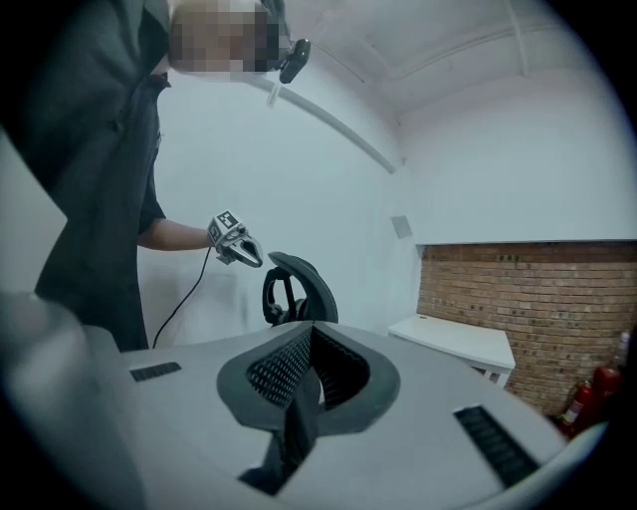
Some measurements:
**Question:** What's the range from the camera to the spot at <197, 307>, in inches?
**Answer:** 18.9 inches.

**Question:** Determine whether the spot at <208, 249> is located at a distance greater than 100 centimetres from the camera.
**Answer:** No.

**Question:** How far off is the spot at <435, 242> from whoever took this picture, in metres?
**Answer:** 1.069 metres.

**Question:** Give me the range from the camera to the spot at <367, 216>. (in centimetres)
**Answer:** 103.9 centimetres.

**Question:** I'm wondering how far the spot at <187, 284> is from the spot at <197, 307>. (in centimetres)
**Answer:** 9.9 centimetres.

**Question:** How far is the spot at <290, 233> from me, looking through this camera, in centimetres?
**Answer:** 71.3 centimetres.

